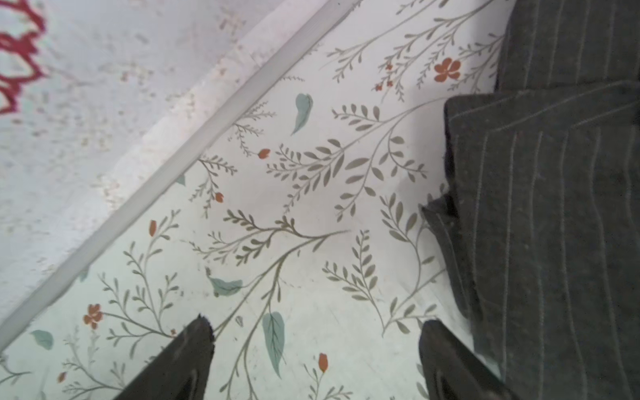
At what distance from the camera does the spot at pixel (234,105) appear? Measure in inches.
About 8.4 inches.
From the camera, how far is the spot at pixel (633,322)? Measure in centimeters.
About 10.2 centimeters.
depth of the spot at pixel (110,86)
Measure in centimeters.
About 17.5 centimeters.
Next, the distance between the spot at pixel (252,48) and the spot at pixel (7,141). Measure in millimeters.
About 169 millimeters.
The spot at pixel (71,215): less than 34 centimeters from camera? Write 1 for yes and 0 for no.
1
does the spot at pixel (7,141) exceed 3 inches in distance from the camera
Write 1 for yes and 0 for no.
1
